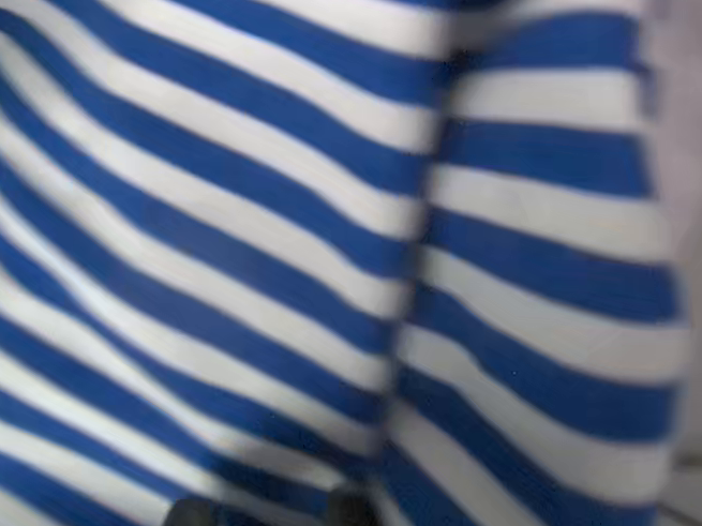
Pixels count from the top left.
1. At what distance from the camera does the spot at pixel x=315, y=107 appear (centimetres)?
8.7 cm
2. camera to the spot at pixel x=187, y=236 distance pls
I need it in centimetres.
10.4 cm
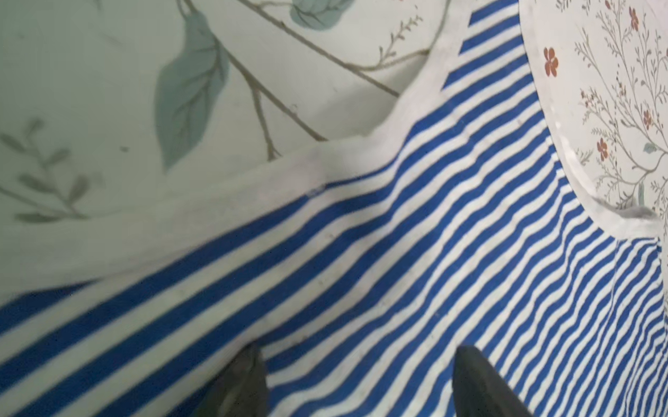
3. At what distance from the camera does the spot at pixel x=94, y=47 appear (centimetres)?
8.3 cm
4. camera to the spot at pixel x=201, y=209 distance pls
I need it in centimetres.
9.4 cm
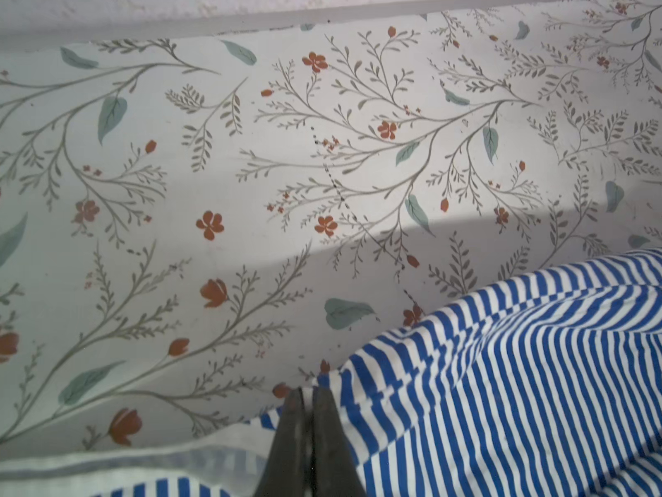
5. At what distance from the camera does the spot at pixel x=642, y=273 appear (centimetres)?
18.3 cm
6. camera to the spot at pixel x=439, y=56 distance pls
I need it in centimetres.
24.6 cm
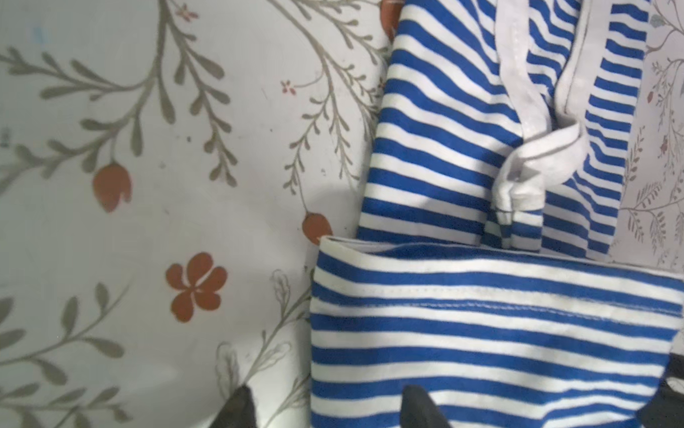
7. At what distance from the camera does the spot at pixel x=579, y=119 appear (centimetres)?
16.2 cm
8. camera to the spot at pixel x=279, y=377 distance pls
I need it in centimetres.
10.3 cm
